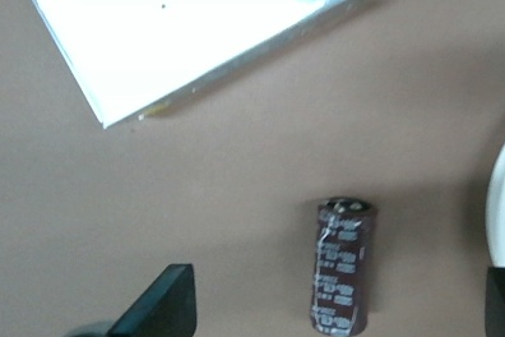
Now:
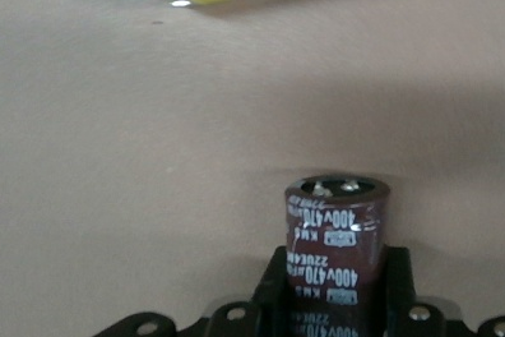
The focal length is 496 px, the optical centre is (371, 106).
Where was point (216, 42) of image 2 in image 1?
[169, 132]
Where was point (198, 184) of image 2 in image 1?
[184, 219]
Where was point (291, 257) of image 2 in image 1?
on the gripper
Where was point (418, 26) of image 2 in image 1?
[284, 87]
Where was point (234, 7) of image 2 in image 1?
[173, 108]
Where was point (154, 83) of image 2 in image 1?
[141, 167]
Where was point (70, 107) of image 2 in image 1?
[98, 195]
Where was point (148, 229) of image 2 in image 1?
[164, 254]
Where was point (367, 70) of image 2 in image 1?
[263, 123]
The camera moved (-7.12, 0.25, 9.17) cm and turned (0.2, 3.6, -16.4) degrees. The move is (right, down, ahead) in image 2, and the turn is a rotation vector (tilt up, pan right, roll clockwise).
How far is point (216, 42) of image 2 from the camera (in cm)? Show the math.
Same point in image 1: (169, 132)
Lens distortion: small
Without the rotation = (169, 132) rotated by (-0.2, -3.6, 16.4) degrees = (133, 70)
Parallax in x = 133 - 216 = -83 px
Pixels from centre = 133 - 371 = -238 px
Depth = (focal length * move right - pixels from centre * move ahead) / parallax = (496 * (-7.12) - (-238) * 9.17) / (-83) = (-3531.52 - (-2182.46)) / (-83) = -1349.06 / (-83) = 16.3 cm
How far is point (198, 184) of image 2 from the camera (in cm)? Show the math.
Same point in image 1: (184, 219)
Lens distortion: small
Without the rotation = (184, 219) rotated by (-0.2, -3.6, 16.4) degrees = (122, 160)
Parallax in x = 122 - 198 = -76 px
Pixels from centre = 122 - 371 = -249 px
Depth = (focal length * move right - pixels from centre * move ahead) / parallax = (496 * (-7.12) - (-249) * 9.17) / (-76) = (-3531.52 - (-2283.33)) / (-76) = -1248.19 / (-76) = 16.4 cm
